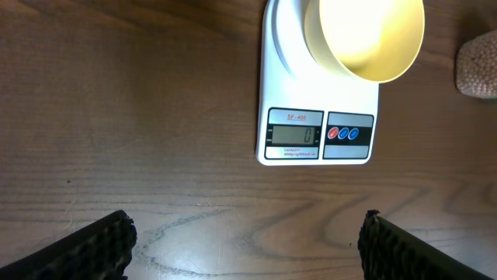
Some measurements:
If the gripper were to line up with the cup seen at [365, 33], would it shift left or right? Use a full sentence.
Compared with the jaws, the cup seen at [365, 33] is off to the right.
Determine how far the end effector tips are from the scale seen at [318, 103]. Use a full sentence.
The straight-line distance between the gripper tips and the scale seen at [318, 103] is 211 mm.
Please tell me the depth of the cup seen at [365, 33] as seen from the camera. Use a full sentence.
Looking through the camera, the cup seen at [365, 33] is about 271 mm away.
